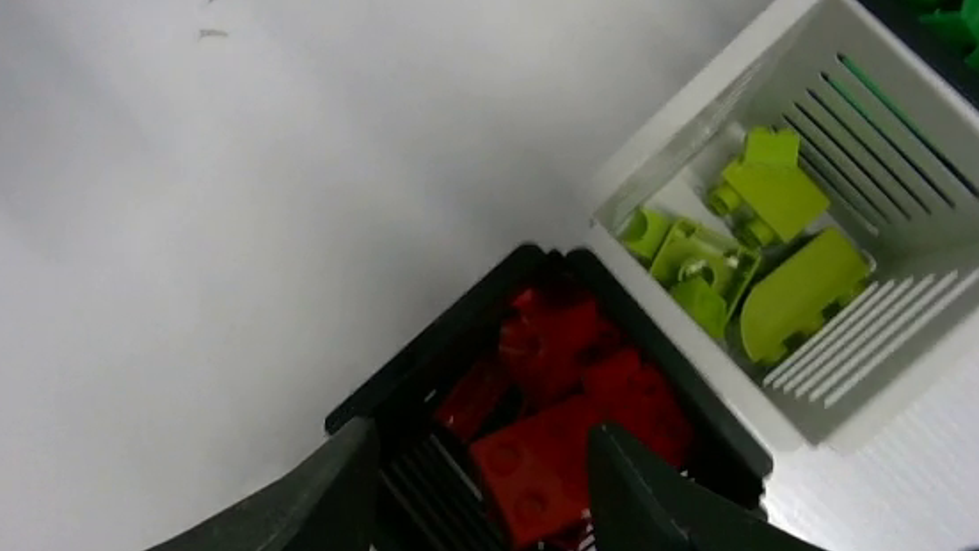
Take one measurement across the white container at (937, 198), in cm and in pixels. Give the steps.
True size ≈ 8.5 cm
Opposite edges: (691, 82), (953, 361)
Size in pixels = √((953 − 691)² + (361 − 82)²) = 383 px
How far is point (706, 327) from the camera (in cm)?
23.4
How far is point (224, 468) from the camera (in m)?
0.29
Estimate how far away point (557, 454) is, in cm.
20.1
